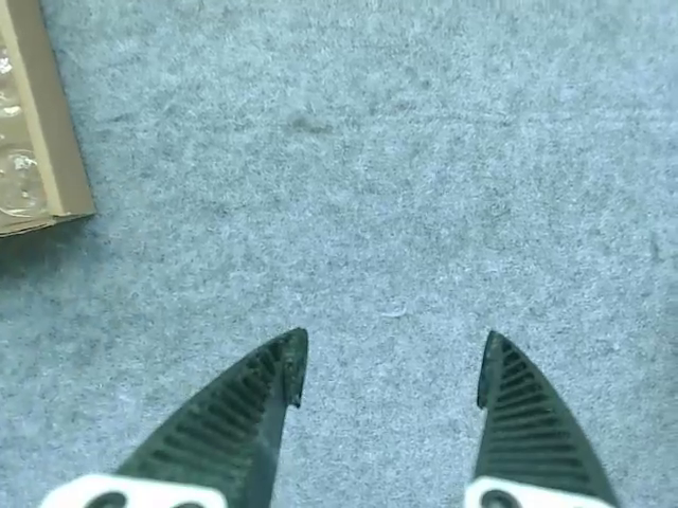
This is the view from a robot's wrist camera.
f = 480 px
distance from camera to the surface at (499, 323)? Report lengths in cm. Approximately 27.8 cm.
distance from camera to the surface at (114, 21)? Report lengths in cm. Approximately 23.5 cm.
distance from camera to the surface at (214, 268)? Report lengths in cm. Approximately 25.5 cm.
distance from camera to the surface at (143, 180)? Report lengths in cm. Approximately 24.5 cm.
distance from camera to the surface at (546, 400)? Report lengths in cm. Approximately 10.2 cm.
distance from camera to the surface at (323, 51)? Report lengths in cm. Approximately 24.7 cm.
